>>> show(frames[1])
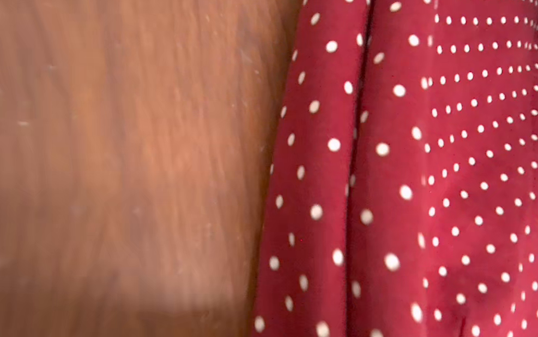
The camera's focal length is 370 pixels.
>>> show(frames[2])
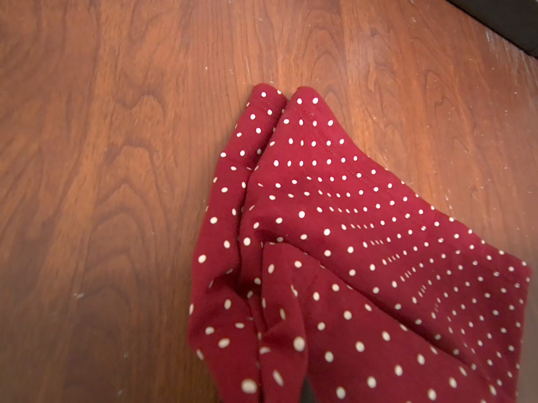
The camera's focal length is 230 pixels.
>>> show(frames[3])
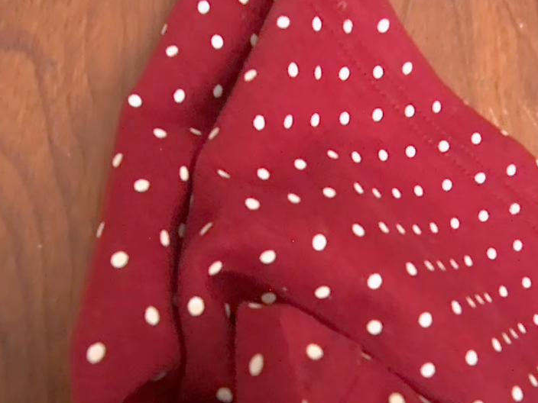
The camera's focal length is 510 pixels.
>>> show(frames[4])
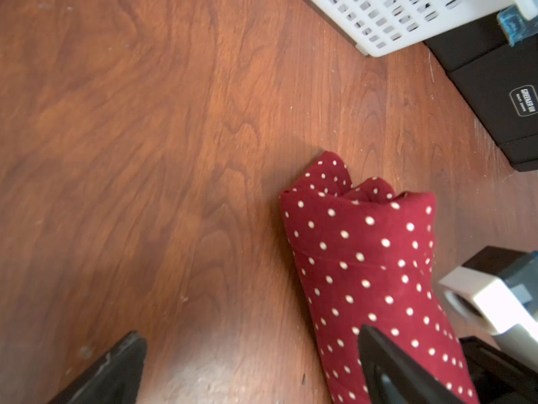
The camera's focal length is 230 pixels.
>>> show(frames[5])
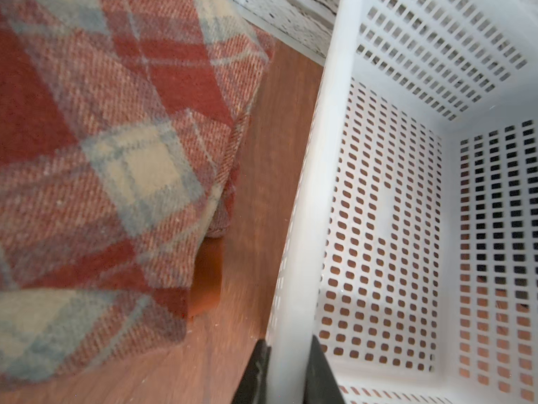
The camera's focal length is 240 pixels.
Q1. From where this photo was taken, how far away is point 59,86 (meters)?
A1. Roughly 0.099 metres.

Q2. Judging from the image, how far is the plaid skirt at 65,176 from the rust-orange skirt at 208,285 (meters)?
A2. I'd say 0.092 metres.

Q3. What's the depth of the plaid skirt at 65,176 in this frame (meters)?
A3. The depth is 0.101 metres.

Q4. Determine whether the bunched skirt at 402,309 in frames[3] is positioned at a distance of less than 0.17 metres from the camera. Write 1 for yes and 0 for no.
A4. 1

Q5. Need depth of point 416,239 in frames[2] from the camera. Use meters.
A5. 0.172 metres, roughly.

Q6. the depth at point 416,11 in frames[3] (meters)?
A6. I'd estimate 0.187 metres.

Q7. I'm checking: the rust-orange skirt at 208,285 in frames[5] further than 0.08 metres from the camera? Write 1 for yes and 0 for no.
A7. 1

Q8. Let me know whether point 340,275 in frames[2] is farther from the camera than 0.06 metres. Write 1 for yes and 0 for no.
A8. 1

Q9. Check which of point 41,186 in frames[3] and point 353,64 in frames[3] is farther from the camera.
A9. Probably point 353,64 in frames[3].

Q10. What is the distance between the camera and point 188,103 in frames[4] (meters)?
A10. The camera is 0.133 metres from point 188,103 in frames[4].

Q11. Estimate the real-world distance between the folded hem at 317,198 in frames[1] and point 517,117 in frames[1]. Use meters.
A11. It comes to 0.149 metres.

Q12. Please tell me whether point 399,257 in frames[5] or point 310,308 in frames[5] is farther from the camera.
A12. Point 399,257 in frames[5] sits farther back.

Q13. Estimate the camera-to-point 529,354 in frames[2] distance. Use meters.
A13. Its depth is about 0.185 metres.

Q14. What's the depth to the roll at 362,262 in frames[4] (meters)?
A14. About 0.121 metres.

